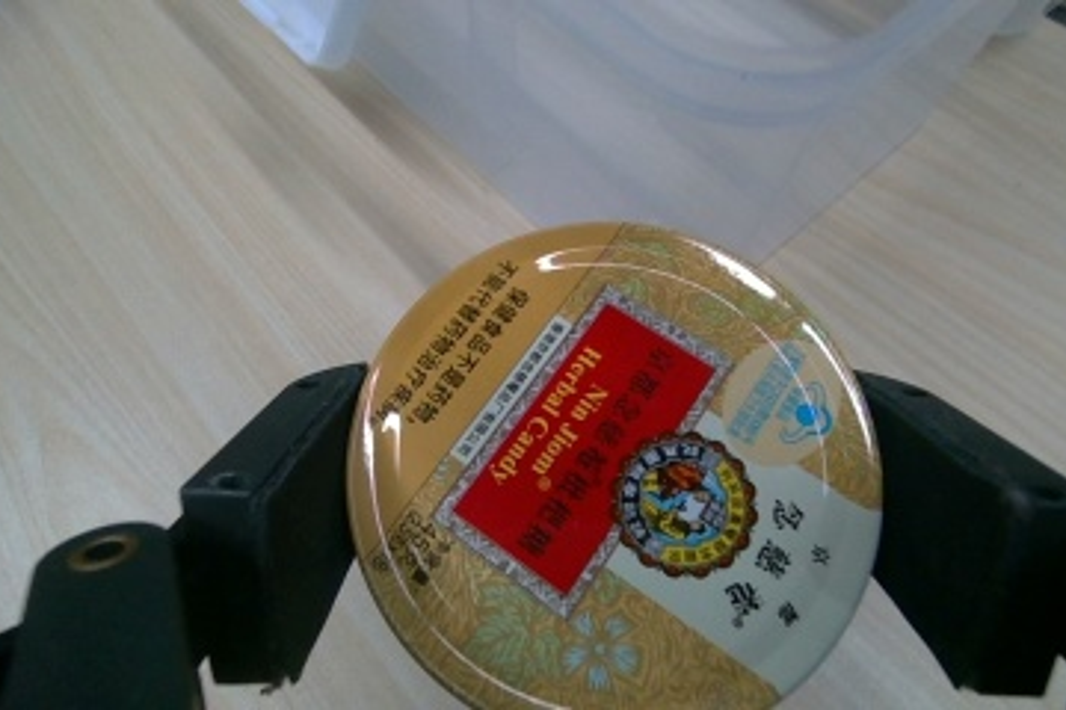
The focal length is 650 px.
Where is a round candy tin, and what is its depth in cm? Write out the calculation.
Pixel: (617, 471)
Endpoints: (353, 465), (877, 465)
Apparent size = 877 - 353 = 524 px
Actual size: about 6.0 cm
Depth = focal length * actual size / apparent size = 650 * 6.0 / 524 = 7.4 cm
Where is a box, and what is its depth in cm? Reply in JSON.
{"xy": [694, 116], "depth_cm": 26.0}
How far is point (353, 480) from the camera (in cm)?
7.4
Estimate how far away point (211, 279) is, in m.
0.220
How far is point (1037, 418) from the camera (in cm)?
20.7
